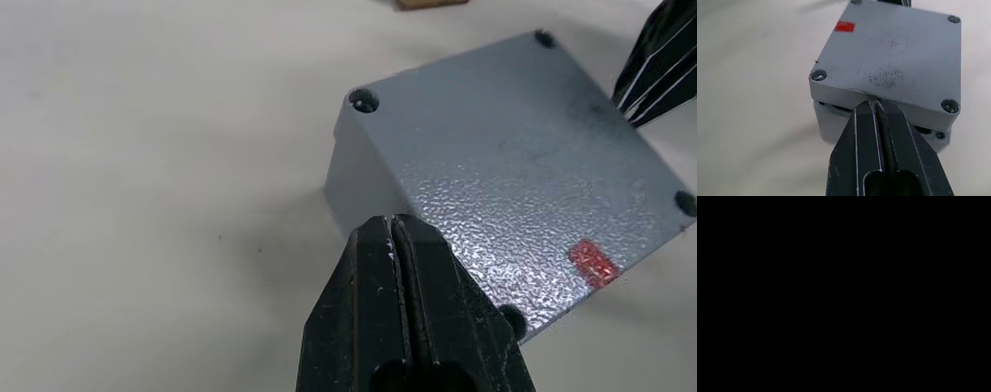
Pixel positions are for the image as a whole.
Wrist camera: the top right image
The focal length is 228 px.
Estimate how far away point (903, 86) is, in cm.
10.3
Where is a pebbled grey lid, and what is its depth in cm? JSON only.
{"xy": [894, 61], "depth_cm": 10.8}
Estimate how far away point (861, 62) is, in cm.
10.5
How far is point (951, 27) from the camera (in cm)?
12.5
